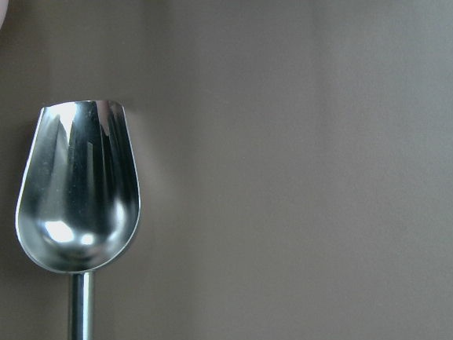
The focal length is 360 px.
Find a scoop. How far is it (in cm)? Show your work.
Location: (76, 188)
Edges: (15, 222), (127, 247)
Size in the image = sqrt((127 - 15)**2 + (247 - 222)**2) = 115 px
Physical size ~ 8.7 cm
Depth = focal length * physical size / size in the image = 360 * 8.7 / 115 = 27.2 cm
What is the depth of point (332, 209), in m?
0.320
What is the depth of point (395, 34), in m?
0.321
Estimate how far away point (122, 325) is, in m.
0.319
